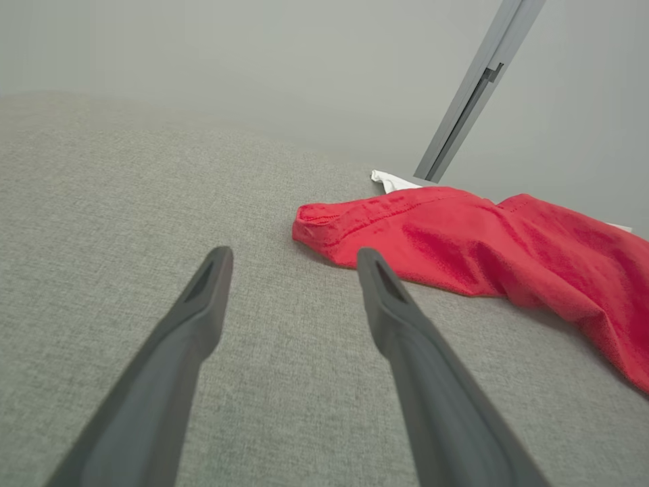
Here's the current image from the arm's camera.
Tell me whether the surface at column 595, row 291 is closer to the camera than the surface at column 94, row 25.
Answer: Yes.
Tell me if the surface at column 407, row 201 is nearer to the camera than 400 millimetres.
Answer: Yes.
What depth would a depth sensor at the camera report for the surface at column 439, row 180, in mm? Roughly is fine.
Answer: 759
